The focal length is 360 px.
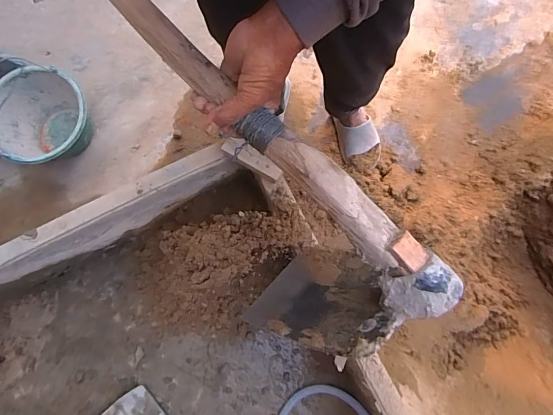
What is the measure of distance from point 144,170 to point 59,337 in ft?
1.666

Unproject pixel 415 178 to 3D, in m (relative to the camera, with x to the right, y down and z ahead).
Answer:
(0.412, -0.092, 1.092)

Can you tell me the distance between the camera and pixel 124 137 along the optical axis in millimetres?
1065

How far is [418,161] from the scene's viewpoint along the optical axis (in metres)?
1.106

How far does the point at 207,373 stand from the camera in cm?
99.7

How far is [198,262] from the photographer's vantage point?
25.29 inches

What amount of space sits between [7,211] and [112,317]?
44.2 centimetres

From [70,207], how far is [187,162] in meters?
0.508

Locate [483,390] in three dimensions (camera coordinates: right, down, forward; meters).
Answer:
(0.481, 0.421, 0.916)

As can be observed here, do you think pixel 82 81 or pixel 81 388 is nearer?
pixel 81 388

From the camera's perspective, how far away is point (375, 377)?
0.719m

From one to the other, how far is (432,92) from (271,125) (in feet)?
3.150

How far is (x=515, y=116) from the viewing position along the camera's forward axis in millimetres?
1139

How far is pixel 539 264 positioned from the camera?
0.988 meters

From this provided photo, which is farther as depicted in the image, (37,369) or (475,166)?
(475,166)

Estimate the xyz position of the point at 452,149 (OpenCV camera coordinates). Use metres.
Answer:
(0.537, -0.184, 1.120)

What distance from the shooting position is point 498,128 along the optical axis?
44.44 inches

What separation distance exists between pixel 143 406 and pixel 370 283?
0.793m

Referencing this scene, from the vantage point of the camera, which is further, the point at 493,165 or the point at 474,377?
the point at 493,165

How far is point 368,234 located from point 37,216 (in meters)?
1.024

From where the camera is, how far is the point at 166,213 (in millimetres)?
934
